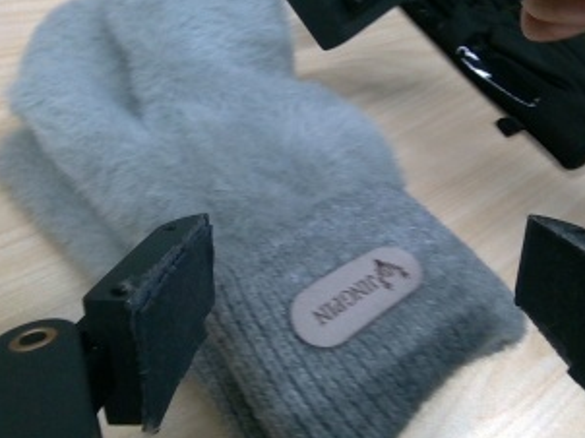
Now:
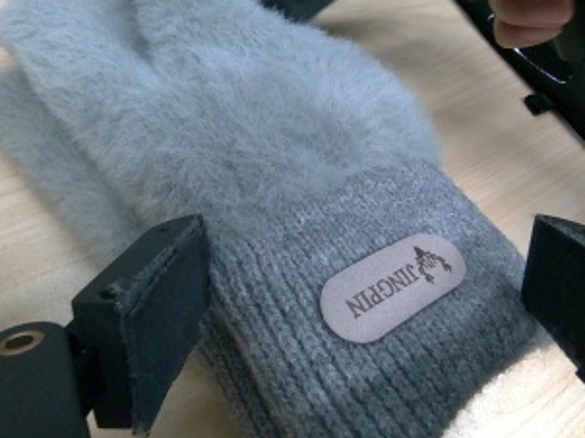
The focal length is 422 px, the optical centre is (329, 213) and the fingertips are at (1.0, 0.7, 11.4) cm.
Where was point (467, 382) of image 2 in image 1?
[428, 375]
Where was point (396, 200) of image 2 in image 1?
[360, 220]
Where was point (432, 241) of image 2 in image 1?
[392, 253]
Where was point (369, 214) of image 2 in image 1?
[335, 234]
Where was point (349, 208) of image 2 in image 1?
[318, 231]
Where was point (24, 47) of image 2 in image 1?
[34, 115]
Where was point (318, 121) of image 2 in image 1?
[287, 158]
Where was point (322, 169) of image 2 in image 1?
[292, 200]
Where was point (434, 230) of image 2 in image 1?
[395, 243]
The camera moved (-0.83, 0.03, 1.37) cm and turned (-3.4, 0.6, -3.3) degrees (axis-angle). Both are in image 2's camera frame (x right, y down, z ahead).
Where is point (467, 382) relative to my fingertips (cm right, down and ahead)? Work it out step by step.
Same point in image 1: (428, 375)
Lens distortion: small
With the camera's turn undone = (428, 375) rotated by (3.4, -0.6, 3.3) degrees = (413, 352)
Parallax in x = 413 - 467 = -54 px
Pixels from centre = 413 - 329 = 84 px
Depth = (focal length * move right - pixels from centre * move ahead) / parallax = (422 * (-0.83) - 84 * 1.37) / (-54) = (-350.26 - 115.08) / (-54) = -465.34 / (-54) = 8.6 cm
Right of the camera = (x - centre x) * depth / focal length = (467 - 329) * 8.6 / 422 = 2.8 cm
Down from the camera = (y - centre y) * depth / focal length = (382 - 213) * 8.6 / 422 = 3.4 cm
From the fingertips = (right, down, depth) - fingertips = (2.8, 3.4, 8.6) - (1.0, 0.7, 11.4) = (1.8, 2.7, -2.8) cm
Between the fingers? maybe
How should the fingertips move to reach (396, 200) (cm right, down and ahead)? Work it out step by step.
Same point in image 1: (360, 220)
Lens distortion: small
With the camera's turn undone = (360, 220) rotated by (3.4, -0.6, 3.3) degrees = (356, 197)
Parallax in x = 356 - 396 = -40 px
Pixels from centre = 356 - 329 = 27 px
Depth = (focal length * move right - pixels from centre * move ahead) / parallax = (422 * (-0.83) - 27 * 1.37) / (-40) = (-350.26 - 36.99) / (-40) = -387.25 / (-40) = 9.7 cm
Right of the camera = (x - centre x) * depth / focal length = (396 - 329) * 9.7 / 422 = 1.5 cm
Down from the camera = (y - centre y) * depth / focal length = (200 - 213) * 9.7 / 422 = -0.3 cm
From the fingertips = (right, down, depth) - fingertips = (1.5, -0.3, 9.7) - (1.0, 0.7, 11.4) = (0.5, -1.0, -1.7) cm
Between the fingers? maybe
